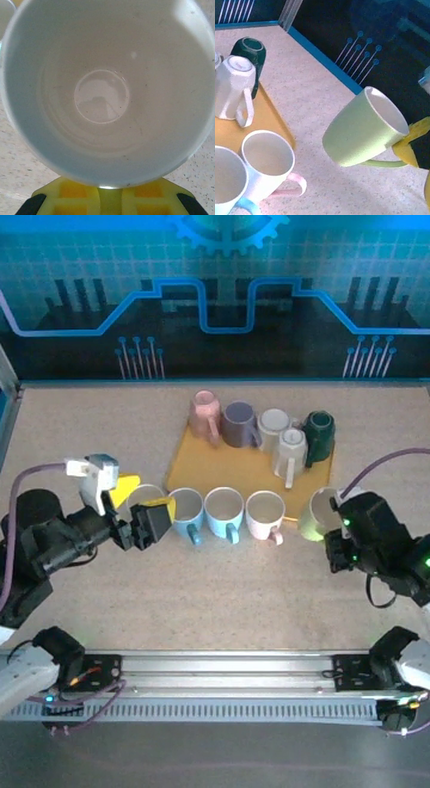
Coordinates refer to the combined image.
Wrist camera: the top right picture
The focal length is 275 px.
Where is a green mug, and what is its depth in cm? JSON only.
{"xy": [364, 135], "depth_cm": 36.2}
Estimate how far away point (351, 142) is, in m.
0.376
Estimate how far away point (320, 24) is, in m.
0.951
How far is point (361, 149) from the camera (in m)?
0.373
